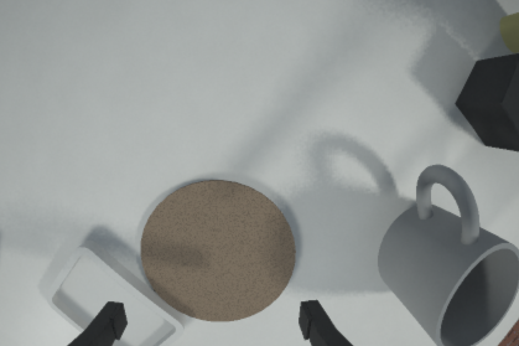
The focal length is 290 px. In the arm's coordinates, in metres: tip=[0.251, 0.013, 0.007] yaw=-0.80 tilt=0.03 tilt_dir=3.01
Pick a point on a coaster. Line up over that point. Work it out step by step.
Coaster: at (218, 251)
Spot straight below the gripper: (217, 267)
Gap right in the image ~ 0.001 m
Gap up in the image ~ 0.011 m
Image right, in the arm's axes = (cos(yaw), sin(yaw)) = (cos(-0.80), sin(-0.80)) = (0.697, -0.717)
Image up, in the arm's axes = (-sin(yaw), cos(yaw)) = (0.717, 0.697)
Move = gap right * image right + gap up * image up = 0.001 * (0.697, -0.717) + 0.011 * (0.717, 0.697) = (0.009, 0.007) m
New position = tip + move = (0.251, 0.013) + (0.009, 0.007) = (0.260, 0.020) m
Distance to move = sqrt(0.009**2 + 0.007**2) = 0.011 m
Lined up to begin with (within 0.02 m)? 0.011 < 0.02, so yes
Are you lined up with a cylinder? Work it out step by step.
Cylinder: at (509, 39)
Spot straight below the gripper: (217, 267)
Gap right in the image ~ 0.234 m
Gap up in the image ~ 0.175 m
Image right, in the arm's axes = (cos(yaw), sin(yaw)) = (cos(-0.80), sin(-0.80)) = (0.697, -0.717)
Image up, in the arm's axes = (-sin(yaw), cos(yaw)) = (0.717, 0.697)
Move = gap right * image right + gap up * image up = 0.234 * (0.697, -0.717) + 0.175 * (0.717, 0.697) = (0.289, -0.046) m
New position = tip + move = (0.251, 0.013) + (0.289, -0.046) = (0.540, -0.033) m
Distance to move = sqrt(0.289**2 + (-0.046)**2) = 0.293 m
Lined up (within 0.02 m)? 0.293 >= 0.02, so no
